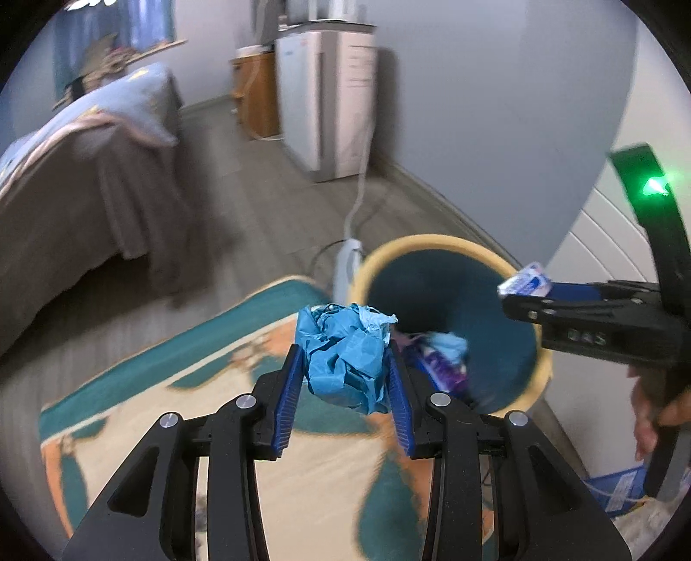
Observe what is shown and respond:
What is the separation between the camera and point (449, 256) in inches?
14.29

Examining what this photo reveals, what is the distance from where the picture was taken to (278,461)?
20.2 centimetres

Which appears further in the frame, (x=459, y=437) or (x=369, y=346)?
(x=369, y=346)

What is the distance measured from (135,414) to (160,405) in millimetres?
41

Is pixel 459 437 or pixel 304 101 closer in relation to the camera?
pixel 459 437

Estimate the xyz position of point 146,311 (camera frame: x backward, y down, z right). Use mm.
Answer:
(-558, 70, -531)

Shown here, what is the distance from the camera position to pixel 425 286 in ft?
1.328

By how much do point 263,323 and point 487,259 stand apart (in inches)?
12.19

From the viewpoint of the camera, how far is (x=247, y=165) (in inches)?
41.21

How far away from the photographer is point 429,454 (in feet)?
0.210

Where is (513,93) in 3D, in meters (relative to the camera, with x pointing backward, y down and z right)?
(-0.400, -0.441, 0.384)

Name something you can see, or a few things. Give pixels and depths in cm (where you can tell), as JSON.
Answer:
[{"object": "crumpled blue paper", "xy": [346, 356], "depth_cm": 10.7}, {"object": "white appliance", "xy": [333, 99], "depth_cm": 71.1}, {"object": "patterned rug", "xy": [130, 414]}, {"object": "bed", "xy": [87, 172]}]

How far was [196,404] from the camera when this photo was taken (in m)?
0.227

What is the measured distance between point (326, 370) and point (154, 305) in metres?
0.683

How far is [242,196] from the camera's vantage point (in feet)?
2.885

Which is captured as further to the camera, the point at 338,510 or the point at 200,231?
the point at 200,231

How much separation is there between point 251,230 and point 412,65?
2.409ft

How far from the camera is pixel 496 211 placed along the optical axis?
616 mm
